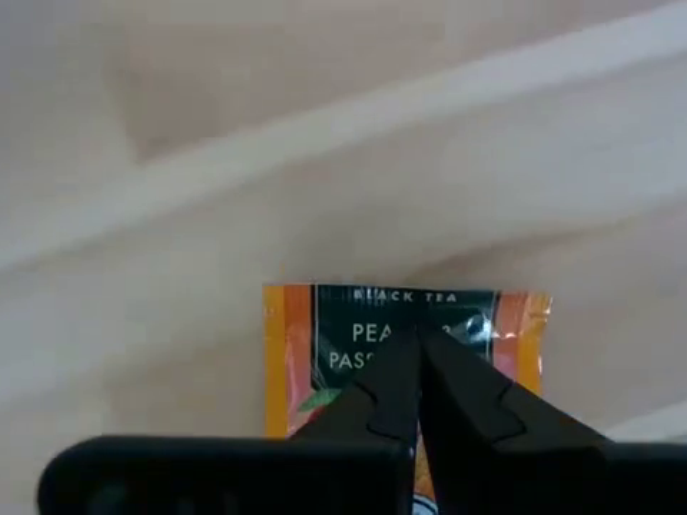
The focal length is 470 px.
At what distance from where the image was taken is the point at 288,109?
10.4 centimetres

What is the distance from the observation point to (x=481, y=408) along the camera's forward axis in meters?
0.07

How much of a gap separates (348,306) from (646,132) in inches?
3.18

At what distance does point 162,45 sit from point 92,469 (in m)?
0.09

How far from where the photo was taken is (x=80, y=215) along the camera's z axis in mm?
104

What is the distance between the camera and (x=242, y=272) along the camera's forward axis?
10.5 centimetres

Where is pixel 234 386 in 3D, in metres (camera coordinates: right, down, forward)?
(-0.025, 0.029, 0.106)

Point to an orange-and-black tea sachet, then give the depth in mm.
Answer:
(327,351), 104 mm

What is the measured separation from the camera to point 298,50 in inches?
4.08

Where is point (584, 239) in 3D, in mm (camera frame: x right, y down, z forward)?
(56, -4, 106)

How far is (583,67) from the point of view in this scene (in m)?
0.10

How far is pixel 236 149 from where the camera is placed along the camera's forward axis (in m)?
0.10

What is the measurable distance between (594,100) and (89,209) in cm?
11.7

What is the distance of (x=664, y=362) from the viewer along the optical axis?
0.11 m

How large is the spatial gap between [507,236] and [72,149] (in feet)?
0.33
